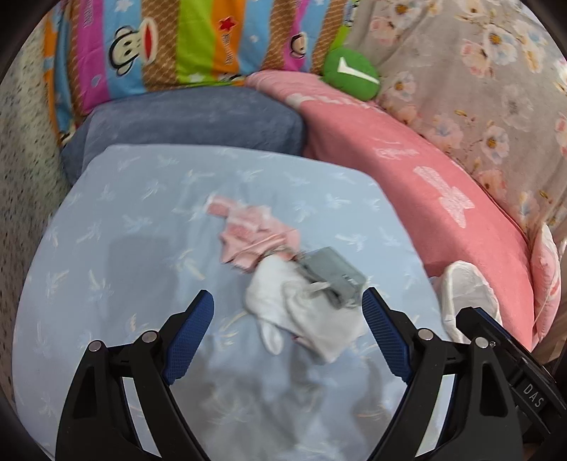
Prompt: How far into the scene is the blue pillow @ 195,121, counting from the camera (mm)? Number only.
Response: 492

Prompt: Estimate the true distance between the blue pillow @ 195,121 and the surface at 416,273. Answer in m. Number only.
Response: 0.622

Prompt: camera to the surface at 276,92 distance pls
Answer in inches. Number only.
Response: 28.9

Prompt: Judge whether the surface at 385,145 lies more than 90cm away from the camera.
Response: No

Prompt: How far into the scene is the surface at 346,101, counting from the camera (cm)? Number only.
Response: 81.6

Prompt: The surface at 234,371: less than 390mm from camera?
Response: Yes

